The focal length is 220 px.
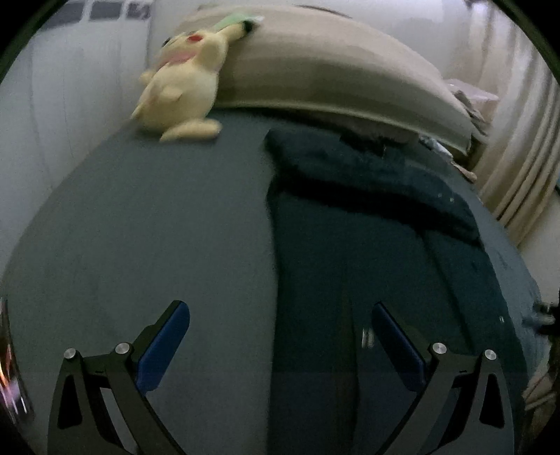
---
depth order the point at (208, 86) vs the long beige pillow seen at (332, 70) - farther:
the long beige pillow seen at (332, 70)
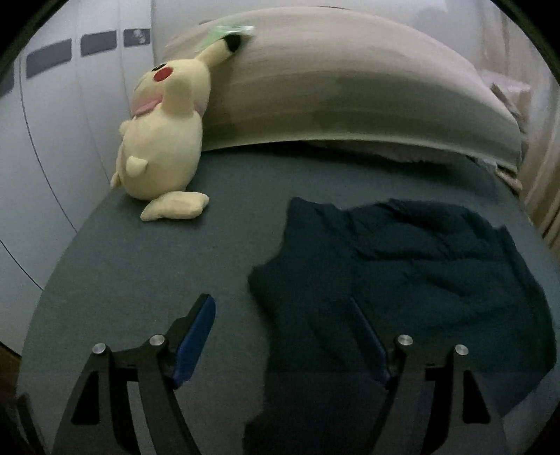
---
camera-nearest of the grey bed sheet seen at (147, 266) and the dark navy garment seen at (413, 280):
the dark navy garment
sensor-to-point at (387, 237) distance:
8.5 in
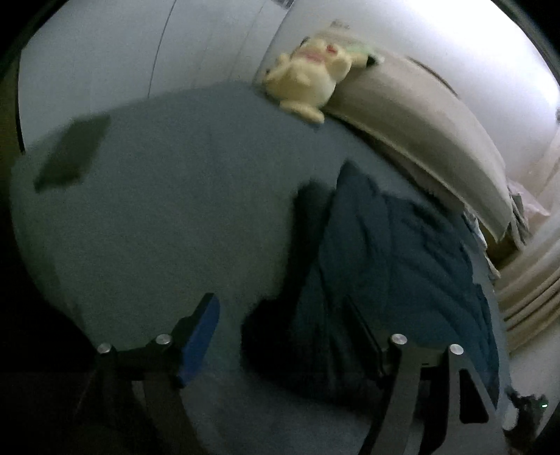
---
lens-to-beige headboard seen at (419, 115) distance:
19.7 in
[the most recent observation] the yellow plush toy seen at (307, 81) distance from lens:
16.2 in
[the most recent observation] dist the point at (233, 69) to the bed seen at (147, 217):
67.1 in
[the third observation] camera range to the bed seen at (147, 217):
6.5 in
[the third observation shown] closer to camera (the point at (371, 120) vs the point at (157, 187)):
the point at (157, 187)
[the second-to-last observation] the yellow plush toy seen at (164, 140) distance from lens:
10.6 in
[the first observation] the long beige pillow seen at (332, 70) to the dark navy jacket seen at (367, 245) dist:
21.4 in
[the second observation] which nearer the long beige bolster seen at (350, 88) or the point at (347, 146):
the long beige bolster seen at (350, 88)
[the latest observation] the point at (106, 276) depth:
4.7 in
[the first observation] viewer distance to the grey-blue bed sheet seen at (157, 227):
8.2 in
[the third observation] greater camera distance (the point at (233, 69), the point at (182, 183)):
the point at (233, 69)
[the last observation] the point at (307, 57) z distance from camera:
16.2 in
